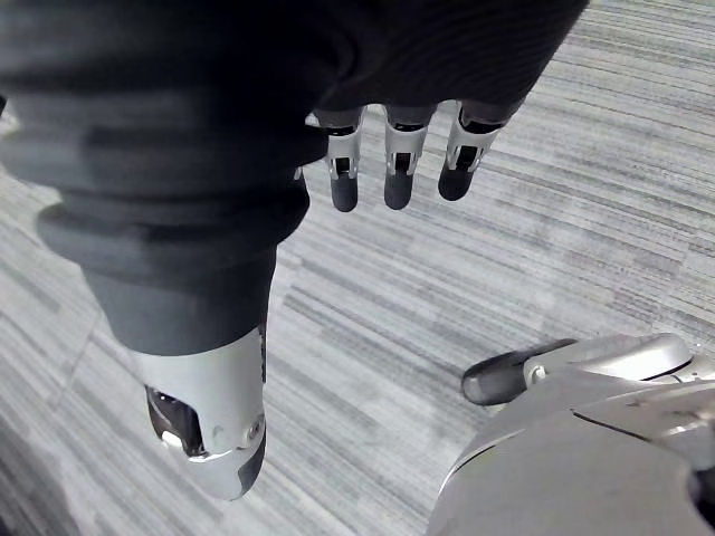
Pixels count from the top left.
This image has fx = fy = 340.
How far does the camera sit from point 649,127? approximately 20.7 inches
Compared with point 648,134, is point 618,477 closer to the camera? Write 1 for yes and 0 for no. 1
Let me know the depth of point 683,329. approximately 18.8 inches
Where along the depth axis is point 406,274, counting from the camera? approximately 24.4 inches
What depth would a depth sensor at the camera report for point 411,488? approximately 21.9 inches
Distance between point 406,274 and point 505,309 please approximately 6.9 inches
